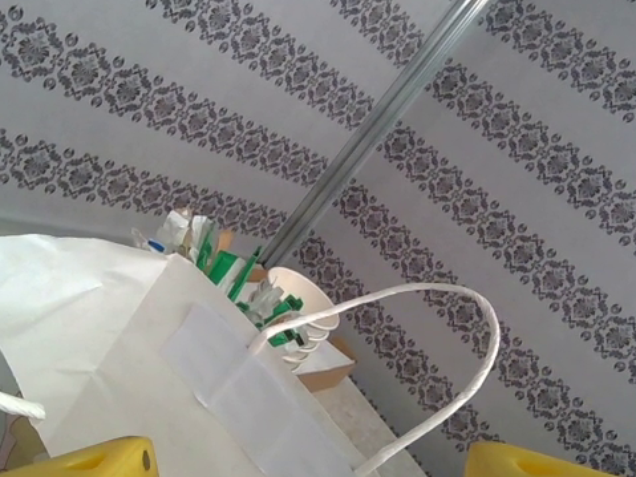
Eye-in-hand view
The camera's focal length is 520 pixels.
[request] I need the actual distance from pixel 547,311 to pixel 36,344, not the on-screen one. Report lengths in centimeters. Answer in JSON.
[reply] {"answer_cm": 73.3}
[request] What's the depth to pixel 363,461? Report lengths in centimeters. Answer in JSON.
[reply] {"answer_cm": 22.3}
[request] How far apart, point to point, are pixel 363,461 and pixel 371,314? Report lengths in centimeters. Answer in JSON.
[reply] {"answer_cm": 73.6}
